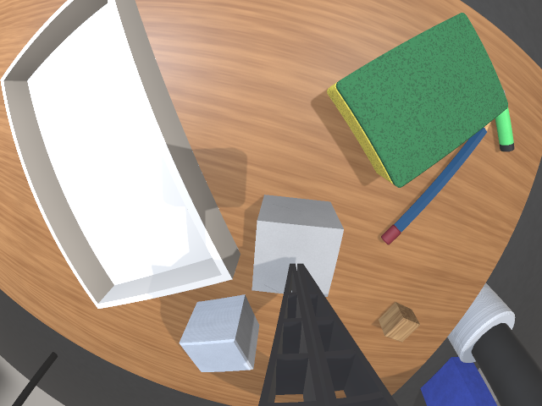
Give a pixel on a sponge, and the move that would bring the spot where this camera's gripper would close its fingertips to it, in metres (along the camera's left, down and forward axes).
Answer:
(421, 99), offset (-0.071, -0.095, -0.014)

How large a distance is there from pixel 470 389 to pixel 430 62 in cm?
186.0

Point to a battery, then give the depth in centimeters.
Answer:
(505, 131), 14.1 centimeters

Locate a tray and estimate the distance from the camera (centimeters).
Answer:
(113,158), 17.7 centimeters

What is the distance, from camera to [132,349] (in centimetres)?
25.9

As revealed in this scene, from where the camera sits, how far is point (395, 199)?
0.179 metres

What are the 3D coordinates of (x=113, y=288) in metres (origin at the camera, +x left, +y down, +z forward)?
(0.155, 0.085, 0.212)

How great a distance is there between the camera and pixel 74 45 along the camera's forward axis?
0.146m

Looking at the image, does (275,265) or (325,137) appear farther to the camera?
(325,137)

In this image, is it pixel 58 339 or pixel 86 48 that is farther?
pixel 58 339

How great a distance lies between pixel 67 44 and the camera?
0.145 meters

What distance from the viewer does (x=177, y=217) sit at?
19.0 cm

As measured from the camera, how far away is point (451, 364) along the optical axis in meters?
1.188

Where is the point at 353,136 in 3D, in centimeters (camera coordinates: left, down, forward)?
(-5.6, -4.5, 16.6)

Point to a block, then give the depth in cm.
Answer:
[222,335], 16.9 cm

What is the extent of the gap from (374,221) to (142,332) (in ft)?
0.882

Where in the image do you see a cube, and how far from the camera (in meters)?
(295, 242), 0.141 meters

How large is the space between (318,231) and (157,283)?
0.138 meters

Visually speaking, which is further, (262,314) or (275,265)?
(262,314)

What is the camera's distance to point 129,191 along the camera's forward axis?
0.186 meters

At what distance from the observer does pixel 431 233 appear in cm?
18.6

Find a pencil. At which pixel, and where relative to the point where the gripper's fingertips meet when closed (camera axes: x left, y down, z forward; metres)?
[434,187], offset (-0.108, -0.049, 0.031)

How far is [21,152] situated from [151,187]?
13.4 centimetres
